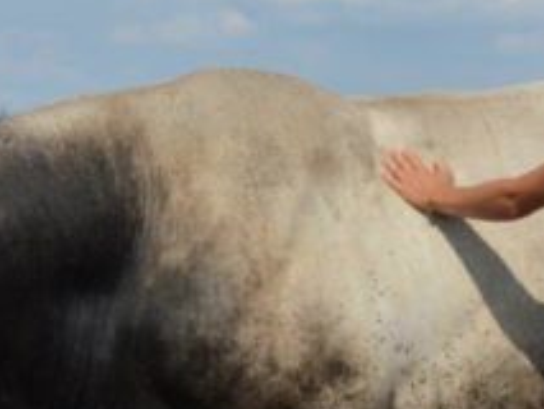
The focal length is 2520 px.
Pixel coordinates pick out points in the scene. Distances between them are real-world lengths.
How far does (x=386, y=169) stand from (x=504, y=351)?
26.4 inches

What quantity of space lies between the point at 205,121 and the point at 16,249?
71cm

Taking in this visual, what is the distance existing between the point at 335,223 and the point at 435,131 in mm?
544

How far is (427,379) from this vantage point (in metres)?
7.72

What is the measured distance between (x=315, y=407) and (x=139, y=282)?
2.25 feet

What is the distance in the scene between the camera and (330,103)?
810 centimetres

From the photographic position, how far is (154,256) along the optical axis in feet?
25.5

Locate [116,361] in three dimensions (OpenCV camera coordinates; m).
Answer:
(-0.47, 0.48, 7.74)

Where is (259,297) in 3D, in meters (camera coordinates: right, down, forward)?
(-0.04, 0.28, 7.59)

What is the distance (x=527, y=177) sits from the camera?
6.92 metres

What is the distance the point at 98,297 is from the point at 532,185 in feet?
5.36

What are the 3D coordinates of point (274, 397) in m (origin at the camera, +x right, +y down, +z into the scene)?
(0.01, 0.57, 7.52)

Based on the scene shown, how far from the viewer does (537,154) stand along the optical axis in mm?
8049

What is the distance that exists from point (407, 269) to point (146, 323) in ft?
2.64

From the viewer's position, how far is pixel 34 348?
7.86m

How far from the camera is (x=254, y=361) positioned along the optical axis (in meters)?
7.52

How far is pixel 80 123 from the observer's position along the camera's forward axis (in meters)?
8.07

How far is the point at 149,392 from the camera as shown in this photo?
7.66 metres
